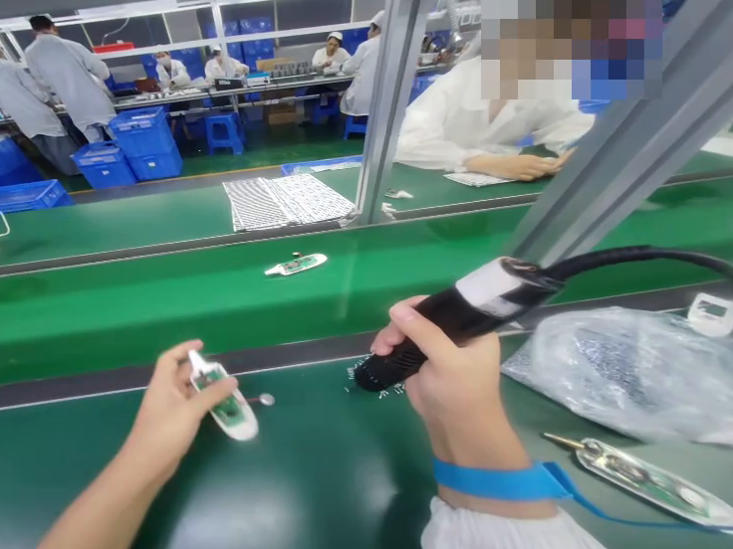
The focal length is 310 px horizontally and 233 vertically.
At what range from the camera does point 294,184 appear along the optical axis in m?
0.83

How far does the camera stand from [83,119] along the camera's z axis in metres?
2.27

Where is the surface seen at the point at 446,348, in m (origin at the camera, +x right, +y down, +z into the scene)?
(0.047, 0.065, 0.233)

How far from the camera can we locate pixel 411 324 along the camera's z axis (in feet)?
0.78

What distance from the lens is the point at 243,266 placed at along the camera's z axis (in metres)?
0.52

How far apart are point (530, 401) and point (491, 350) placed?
7.95 inches

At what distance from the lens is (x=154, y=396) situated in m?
0.23

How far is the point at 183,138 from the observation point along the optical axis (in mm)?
3397

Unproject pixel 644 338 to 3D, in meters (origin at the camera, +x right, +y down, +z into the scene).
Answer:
(0.278, 0.089, 0.453)

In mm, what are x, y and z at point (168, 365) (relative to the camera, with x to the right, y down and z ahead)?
(-194, 124, 267)

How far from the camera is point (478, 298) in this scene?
0.721 feet

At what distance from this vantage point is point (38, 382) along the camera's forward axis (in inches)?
10.94

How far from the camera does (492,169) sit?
0.94 metres
